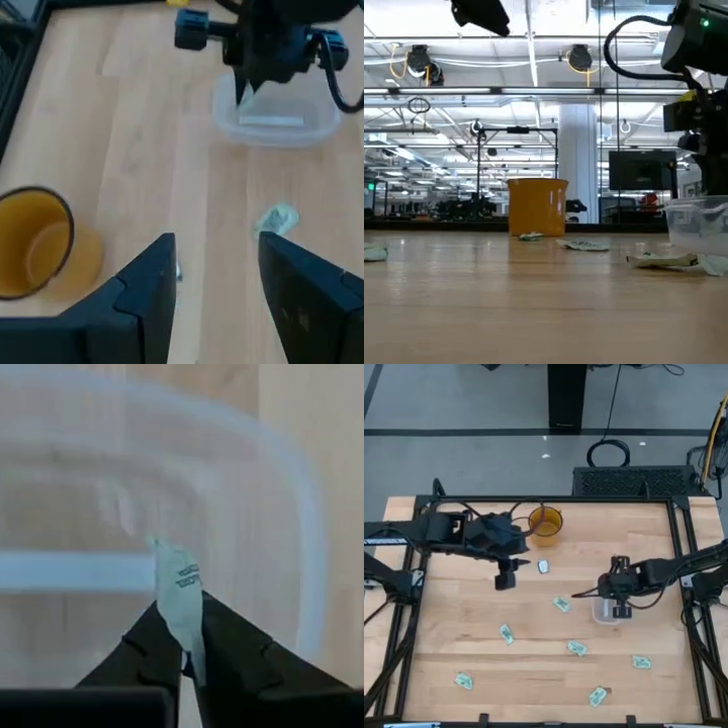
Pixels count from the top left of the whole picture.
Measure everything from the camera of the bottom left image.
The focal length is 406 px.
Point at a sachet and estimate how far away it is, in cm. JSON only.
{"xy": [177, 587], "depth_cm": 9.9}
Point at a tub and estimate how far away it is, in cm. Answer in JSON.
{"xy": [291, 498], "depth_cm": 14.8}
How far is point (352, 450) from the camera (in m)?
0.152
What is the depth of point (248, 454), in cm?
14.3
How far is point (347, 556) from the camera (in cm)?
15.5
